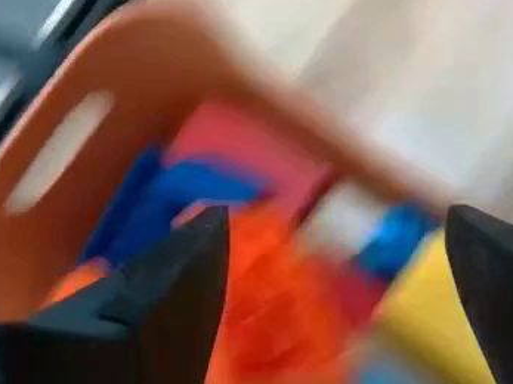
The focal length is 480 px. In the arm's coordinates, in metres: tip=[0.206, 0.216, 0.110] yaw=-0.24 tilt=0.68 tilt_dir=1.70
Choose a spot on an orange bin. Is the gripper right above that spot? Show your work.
Orange bin: pixel (155, 62)
Going straight down, the gripper lands at: (382, 253)
Offset right in the picture ≈ -0.072 m
Offset up in the picture ≈ 0.066 m
Picture right, in the arm's axes = (cos(yaw), sin(yaw)) = (cos(-0.24), sin(-0.24)) = (0.971, -0.238)
Picture up, in the arm's axes = (-sin(yaw), cos(yaw)) = (0.238, 0.971)
Move = offset right × picture right + offset up × picture up = -0.072 × (0.971, -0.238) + 0.066 × (0.238, 0.971) = (-0.054, 0.081) m
New position = tip + move = (0.206, 0.216) + (-0.054, 0.081) = (0.152, 0.297) m
Length of the move = √((-0.054)² + 0.081²) = 0.097 m
Lined up (within 0.02 m)? 0.097 ≥ 0.02, so no
